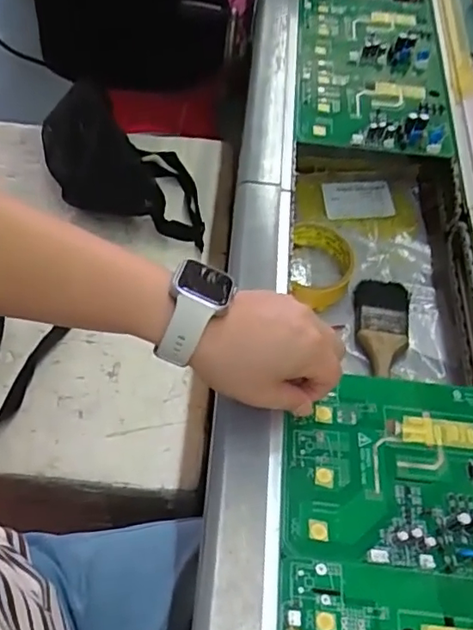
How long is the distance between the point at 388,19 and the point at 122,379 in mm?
539

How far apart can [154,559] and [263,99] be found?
46.9cm

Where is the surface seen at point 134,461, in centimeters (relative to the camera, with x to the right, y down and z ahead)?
(-11.1, 16.1, 60.1)

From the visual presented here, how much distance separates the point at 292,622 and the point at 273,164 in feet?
1.293

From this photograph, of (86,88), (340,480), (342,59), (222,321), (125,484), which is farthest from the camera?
(86,88)

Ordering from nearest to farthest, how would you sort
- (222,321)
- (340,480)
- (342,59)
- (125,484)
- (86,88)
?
(222,321), (340,480), (125,484), (342,59), (86,88)

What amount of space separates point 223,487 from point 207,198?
579 millimetres

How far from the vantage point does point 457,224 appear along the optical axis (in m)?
0.554

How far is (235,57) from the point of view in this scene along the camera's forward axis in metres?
0.810

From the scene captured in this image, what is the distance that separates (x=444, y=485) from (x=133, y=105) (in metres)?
0.804

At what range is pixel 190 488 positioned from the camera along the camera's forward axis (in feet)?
1.967

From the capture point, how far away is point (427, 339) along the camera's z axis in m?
0.552

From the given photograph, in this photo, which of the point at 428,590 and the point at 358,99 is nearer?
the point at 428,590

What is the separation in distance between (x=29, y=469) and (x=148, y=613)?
0.219 metres

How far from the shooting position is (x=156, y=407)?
642 millimetres

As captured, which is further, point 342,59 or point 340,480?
point 342,59

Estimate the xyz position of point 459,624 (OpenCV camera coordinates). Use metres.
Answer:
(0.136, 0.189, 0.343)

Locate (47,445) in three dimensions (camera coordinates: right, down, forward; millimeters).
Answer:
(-208, 144, 601)

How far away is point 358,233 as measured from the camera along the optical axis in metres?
0.638

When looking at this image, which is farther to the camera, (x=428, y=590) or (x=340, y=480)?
(x=340, y=480)

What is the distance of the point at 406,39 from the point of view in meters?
0.678

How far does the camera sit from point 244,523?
354 mm

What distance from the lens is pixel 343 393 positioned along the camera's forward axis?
42.8cm
